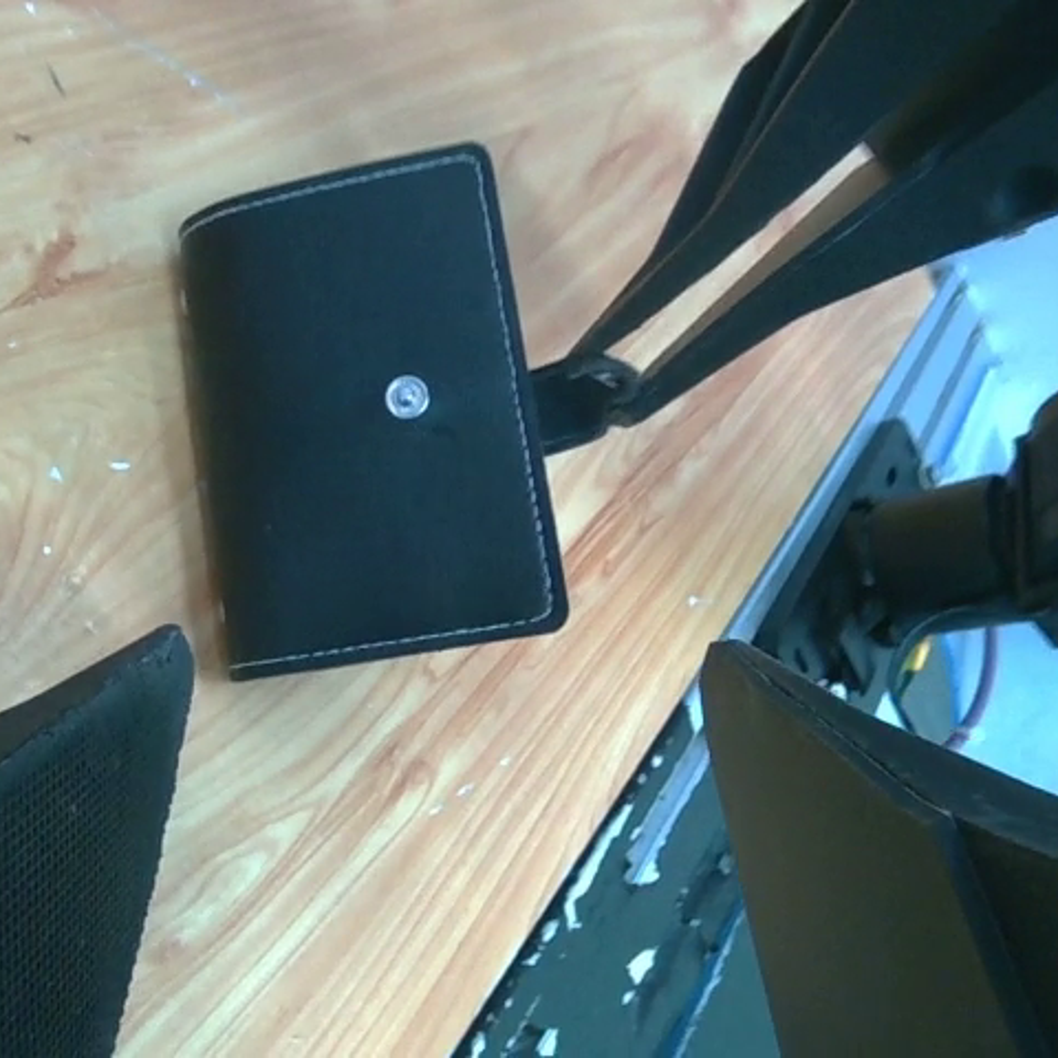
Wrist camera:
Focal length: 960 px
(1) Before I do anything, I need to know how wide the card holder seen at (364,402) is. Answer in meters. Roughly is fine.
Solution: Somewhere near 0.07 m.
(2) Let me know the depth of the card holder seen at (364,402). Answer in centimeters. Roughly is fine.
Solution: Close to 20 cm.
